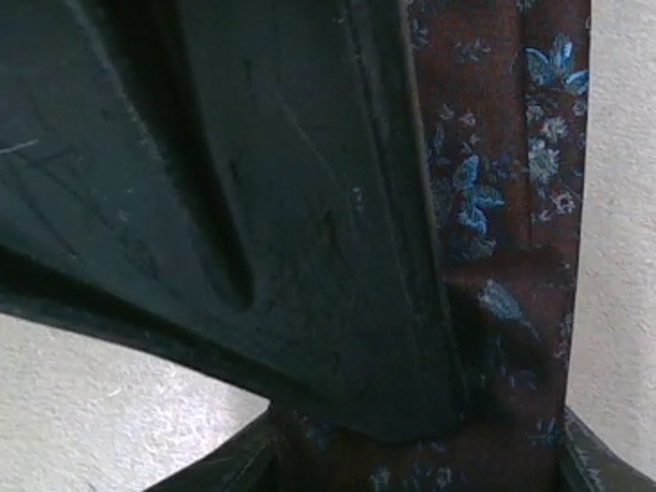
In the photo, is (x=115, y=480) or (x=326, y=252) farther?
(x=115, y=480)

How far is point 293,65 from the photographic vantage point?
7.3 centimetres

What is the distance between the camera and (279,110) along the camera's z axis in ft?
0.251

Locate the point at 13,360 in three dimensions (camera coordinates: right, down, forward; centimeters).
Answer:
(-6.3, 2.3, 16.9)

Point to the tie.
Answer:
(495, 169)

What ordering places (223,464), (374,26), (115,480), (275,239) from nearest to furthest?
(374,26), (275,239), (223,464), (115,480)

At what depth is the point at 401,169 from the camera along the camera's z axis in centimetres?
7.6

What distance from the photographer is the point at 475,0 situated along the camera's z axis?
11.7 centimetres

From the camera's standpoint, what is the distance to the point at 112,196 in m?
0.082

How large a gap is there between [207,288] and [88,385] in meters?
0.088

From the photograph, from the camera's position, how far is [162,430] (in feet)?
0.539

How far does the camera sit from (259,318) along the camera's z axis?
0.304ft

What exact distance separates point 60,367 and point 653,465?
0.399ft

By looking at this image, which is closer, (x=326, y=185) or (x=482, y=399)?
(x=326, y=185)

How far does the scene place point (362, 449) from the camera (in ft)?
0.371

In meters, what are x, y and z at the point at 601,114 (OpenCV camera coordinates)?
(0.052, -0.025, 0.143)

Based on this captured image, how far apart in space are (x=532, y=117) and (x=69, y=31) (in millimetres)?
74
